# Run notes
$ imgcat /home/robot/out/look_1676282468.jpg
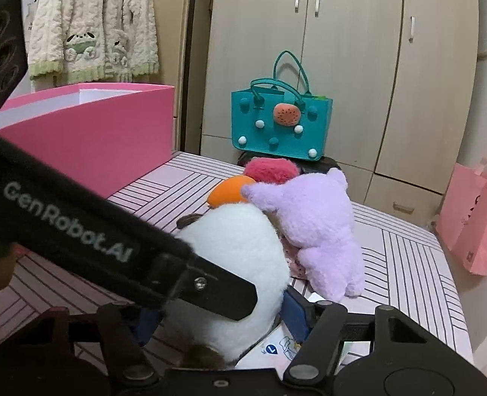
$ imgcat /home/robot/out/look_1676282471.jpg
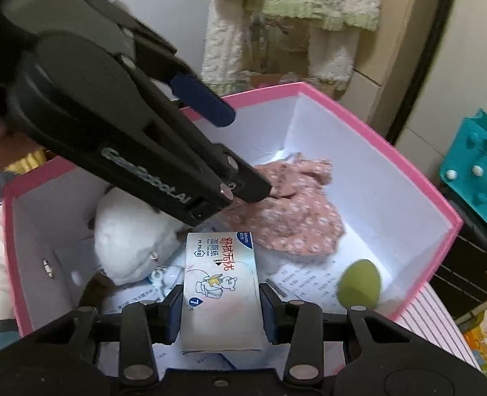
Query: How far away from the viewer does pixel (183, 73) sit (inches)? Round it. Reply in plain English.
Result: Somewhere near 6 inches.
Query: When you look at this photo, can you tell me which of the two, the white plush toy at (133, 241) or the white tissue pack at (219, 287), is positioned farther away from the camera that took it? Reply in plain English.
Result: Farther: the white plush toy
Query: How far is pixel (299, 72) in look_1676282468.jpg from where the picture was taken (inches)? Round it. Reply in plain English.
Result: 37 inches, roughly.
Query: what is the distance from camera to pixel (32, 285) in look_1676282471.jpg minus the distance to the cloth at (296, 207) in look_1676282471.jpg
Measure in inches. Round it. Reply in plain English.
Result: Depth difference is -3 inches.
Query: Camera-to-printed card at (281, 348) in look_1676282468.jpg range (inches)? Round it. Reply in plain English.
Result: 5 inches or so.
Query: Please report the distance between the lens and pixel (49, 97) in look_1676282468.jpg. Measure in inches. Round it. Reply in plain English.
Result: That's 14 inches.
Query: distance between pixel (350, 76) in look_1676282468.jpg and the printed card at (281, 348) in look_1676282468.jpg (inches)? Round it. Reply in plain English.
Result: About 39 inches, straight-line.
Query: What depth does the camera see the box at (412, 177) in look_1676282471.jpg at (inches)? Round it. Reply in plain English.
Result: Approximately 8 inches.
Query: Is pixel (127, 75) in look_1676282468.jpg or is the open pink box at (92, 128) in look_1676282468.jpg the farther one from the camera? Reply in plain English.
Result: It's pixel (127, 75) in look_1676282468.jpg.
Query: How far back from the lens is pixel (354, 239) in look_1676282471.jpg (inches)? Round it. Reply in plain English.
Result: The camera is 11 inches from pixel (354, 239) in look_1676282471.jpg.
